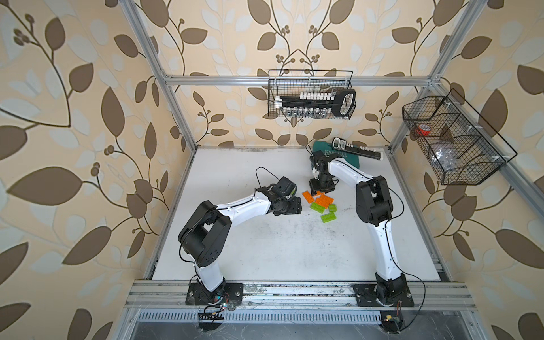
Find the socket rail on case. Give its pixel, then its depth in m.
(338, 143), 1.161 m
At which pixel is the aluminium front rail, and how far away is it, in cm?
(323, 295), 76.4 cm
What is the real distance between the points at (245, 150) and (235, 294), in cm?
73.0
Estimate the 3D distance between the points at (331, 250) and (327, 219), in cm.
13.5
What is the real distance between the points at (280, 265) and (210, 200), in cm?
47.3
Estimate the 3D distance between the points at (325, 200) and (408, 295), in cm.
46.2
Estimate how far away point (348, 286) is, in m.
0.788
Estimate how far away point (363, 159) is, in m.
1.118
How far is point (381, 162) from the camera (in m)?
1.110
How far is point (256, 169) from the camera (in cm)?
79.8
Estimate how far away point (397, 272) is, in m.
0.649
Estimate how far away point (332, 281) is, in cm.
79.3
